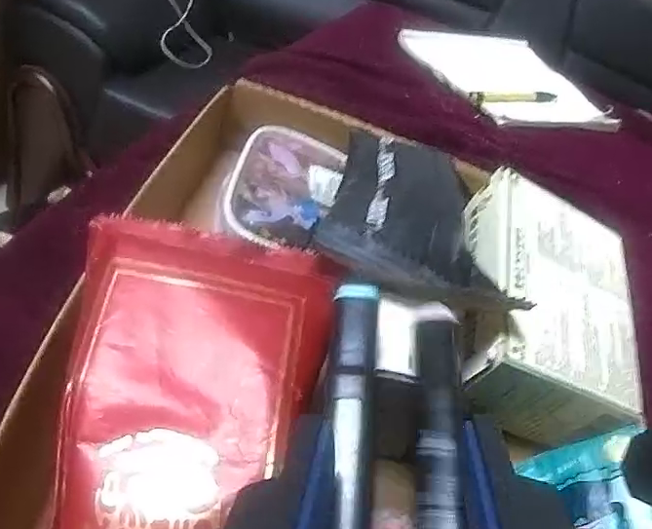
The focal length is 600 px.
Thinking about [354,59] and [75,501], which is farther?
[354,59]

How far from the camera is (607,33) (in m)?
1.340

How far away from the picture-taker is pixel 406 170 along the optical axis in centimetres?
23.0

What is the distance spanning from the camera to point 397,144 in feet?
0.837

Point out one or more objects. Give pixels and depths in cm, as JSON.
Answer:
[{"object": "cardboard box", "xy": [197, 136], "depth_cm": 27.8}, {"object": "red packet", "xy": [177, 399], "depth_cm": 14.9}, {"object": "notebook", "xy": [514, 78], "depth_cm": 58.3}]

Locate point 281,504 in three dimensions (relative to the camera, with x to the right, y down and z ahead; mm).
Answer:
(-8, 38, 91)

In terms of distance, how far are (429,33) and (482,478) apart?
59.6cm

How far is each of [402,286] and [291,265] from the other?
0.036 m

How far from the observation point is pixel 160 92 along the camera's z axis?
115.1 cm

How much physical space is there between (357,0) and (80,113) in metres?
0.718

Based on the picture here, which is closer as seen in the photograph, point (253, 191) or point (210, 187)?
point (253, 191)

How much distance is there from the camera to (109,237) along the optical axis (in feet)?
0.584

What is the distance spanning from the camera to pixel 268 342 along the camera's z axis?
6.42 inches

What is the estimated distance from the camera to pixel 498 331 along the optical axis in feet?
0.651

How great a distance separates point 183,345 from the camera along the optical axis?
0.158 metres

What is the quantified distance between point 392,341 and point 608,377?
0.304ft

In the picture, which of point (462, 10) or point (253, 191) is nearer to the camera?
point (253, 191)

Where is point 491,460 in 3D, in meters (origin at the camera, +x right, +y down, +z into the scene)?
(0.029, 0.035, 0.101)
